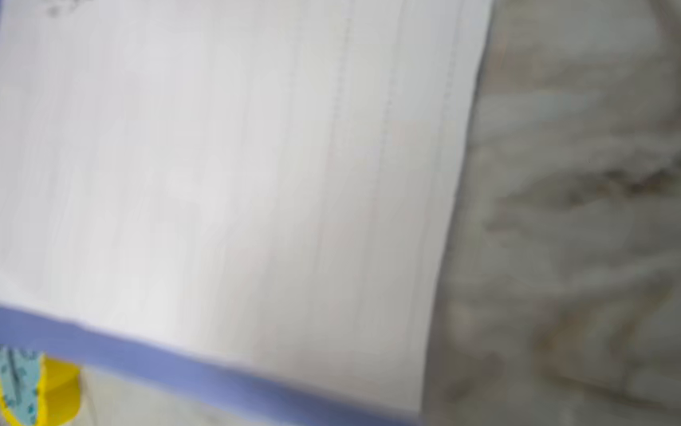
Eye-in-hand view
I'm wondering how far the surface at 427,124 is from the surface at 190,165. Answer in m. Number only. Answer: 0.050
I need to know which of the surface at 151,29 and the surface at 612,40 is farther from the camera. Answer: surface at 151,29
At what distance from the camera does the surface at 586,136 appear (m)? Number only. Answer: 0.096
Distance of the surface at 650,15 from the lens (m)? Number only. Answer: 0.090
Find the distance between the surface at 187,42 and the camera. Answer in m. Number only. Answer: 0.115
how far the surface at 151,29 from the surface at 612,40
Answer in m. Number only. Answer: 0.085
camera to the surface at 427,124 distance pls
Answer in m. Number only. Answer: 0.106
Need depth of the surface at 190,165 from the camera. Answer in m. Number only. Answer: 0.118
